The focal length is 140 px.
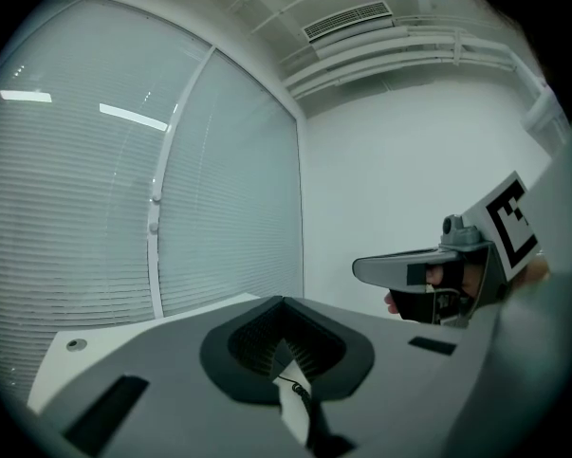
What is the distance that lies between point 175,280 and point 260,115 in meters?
1.15

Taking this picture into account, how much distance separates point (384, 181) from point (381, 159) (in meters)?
0.21

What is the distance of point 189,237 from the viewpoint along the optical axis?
503 millimetres

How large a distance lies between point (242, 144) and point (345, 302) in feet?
4.66

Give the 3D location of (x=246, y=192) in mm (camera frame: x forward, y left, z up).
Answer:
(765, 221, 202)

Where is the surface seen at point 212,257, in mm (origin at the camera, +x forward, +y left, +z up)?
(584, 323, -127)

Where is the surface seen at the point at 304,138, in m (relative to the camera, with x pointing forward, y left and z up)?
(1.412, -0.202, 0.988)

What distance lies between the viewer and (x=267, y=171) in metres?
0.92

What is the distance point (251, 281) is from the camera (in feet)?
2.49

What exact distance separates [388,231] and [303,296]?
895mm

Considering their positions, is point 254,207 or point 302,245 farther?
point 302,245

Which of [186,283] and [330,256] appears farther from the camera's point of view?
[330,256]

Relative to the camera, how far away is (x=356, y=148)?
1.21 meters

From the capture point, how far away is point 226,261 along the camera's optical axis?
0.64 m

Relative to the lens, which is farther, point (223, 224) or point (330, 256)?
point (330, 256)

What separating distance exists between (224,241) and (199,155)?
1.367 feet

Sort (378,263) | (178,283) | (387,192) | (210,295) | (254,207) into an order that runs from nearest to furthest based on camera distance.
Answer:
1. (378,263)
2. (178,283)
3. (210,295)
4. (254,207)
5. (387,192)

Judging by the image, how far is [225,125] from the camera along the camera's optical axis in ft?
2.12

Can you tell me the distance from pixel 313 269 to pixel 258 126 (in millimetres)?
1261

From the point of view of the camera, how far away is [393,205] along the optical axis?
996 millimetres

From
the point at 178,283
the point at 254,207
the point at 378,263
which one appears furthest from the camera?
the point at 254,207

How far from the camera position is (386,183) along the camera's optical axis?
1.03 metres

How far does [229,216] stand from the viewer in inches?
26.28
